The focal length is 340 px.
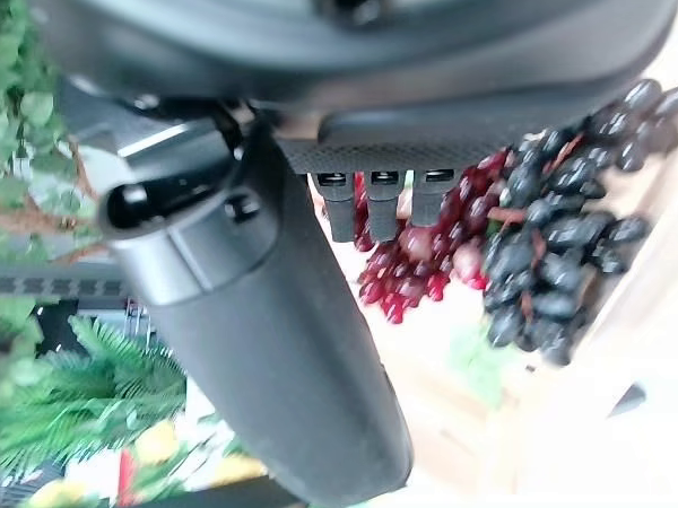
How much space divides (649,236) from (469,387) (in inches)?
7.33

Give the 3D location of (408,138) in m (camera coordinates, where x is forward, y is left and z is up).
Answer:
(0.062, -0.012, 0.021)

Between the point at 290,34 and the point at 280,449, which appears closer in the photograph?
the point at 290,34

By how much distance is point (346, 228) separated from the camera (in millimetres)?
170

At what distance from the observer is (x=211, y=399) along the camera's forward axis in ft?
0.232

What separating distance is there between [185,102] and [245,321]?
37 millimetres

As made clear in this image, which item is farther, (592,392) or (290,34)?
(592,392)

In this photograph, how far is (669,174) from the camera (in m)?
0.207

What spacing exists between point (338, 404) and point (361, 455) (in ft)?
0.065

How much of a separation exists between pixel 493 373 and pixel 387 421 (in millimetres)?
256

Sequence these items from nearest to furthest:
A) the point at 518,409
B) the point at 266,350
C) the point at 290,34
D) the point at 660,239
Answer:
the point at 290,34 < the point at 266,350 < the point at 660,239 < the point at 518,409

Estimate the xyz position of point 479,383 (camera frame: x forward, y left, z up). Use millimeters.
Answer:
(308, -129, -119)

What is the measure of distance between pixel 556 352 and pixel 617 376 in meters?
0.038

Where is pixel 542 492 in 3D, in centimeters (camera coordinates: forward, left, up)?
(22.6, -14.1, -16.5)

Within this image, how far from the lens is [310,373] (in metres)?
0.068

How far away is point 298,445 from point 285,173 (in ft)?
0.196

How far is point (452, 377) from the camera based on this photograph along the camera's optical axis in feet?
1.061

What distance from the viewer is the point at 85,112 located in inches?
2.05

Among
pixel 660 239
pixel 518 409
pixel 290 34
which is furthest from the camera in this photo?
pixel 518 409

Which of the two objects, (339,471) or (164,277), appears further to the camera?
(339,471)

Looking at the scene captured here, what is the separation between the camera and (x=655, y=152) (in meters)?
0.206

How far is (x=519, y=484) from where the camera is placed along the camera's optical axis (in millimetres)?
245

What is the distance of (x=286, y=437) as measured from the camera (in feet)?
0.241
